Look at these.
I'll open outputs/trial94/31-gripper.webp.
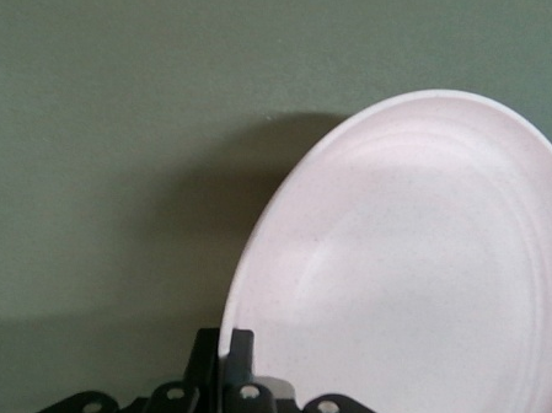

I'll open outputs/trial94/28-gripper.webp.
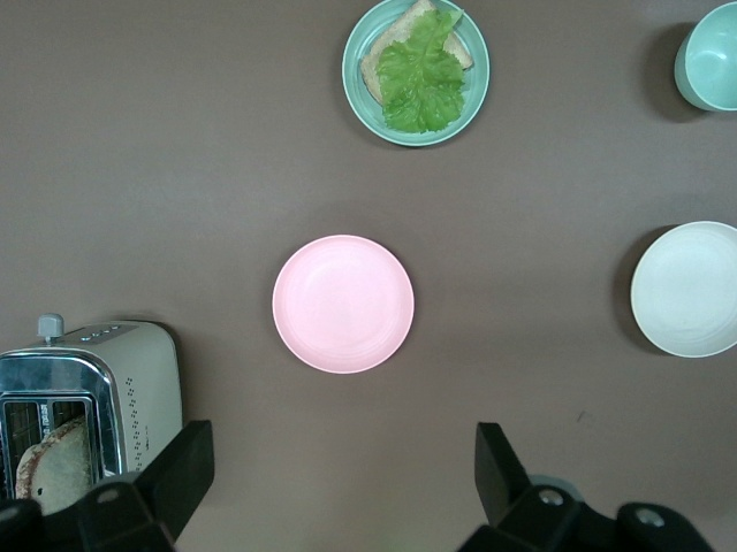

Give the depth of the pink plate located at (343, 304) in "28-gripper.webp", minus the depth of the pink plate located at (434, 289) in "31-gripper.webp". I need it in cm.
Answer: 44 centimetres
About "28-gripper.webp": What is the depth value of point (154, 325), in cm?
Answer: 64 centimetres
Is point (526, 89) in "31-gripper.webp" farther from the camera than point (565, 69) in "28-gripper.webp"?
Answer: No
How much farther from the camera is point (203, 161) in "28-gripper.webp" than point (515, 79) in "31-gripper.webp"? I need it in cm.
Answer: 37 centimetres
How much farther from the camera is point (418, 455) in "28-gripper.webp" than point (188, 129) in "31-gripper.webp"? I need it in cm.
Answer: 48 centimetres
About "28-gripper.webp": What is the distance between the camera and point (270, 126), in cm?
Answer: 62 centimetres
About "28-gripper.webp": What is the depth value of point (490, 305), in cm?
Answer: 65 centimetres
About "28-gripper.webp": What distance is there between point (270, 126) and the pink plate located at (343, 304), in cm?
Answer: 27 centimetres
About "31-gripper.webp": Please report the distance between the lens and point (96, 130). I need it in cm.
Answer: 19 centimetres
